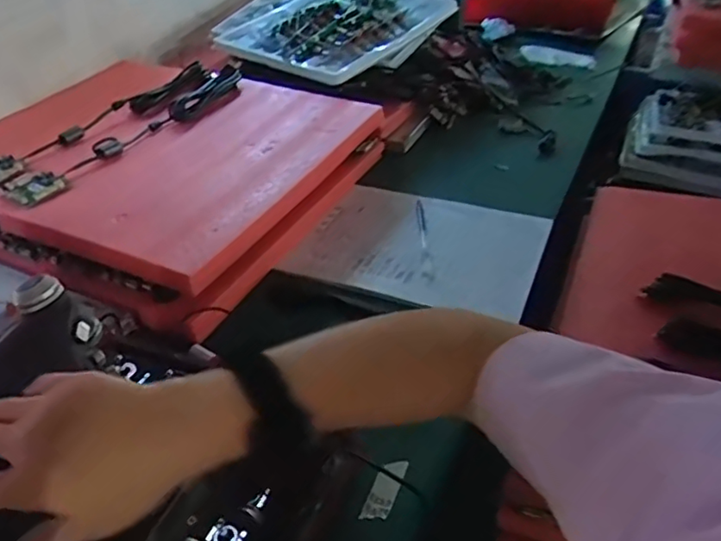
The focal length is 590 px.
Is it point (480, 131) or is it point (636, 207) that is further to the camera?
point (480, 131)

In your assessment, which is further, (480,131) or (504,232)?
(480,131)

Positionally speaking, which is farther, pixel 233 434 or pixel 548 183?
pixel 548 183

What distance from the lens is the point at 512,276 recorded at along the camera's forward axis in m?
0.671

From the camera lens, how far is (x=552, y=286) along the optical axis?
2.893 ft

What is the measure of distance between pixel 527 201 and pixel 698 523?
69.9 centimetres

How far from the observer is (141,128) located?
78.4 cm

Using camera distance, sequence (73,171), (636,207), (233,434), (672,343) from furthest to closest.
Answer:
(636,207), (73,171), (672,343), (233,434)

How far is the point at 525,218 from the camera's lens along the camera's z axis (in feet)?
2.359

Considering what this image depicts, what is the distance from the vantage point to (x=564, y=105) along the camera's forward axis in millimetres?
1009

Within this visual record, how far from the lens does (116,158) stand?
2.334 feet

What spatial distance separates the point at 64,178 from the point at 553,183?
65.5 centimetres

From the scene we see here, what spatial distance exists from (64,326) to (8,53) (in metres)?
0.618

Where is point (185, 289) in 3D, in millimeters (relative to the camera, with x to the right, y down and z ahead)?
(-165, 18, 558)

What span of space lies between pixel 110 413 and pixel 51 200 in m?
0.427

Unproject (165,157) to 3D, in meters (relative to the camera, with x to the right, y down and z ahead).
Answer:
(-0.239, -0.139, 0.722)

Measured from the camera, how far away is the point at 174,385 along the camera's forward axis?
0.307m

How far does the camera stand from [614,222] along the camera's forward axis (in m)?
0.835

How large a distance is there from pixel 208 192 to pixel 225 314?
0.513 ft

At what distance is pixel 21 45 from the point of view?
2.783ft

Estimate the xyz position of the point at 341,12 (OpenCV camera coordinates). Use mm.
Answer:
(-33, -441, 1009)

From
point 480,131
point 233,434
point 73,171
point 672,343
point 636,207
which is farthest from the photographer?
point 480,131

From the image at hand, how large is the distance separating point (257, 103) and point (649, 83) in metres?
0.713
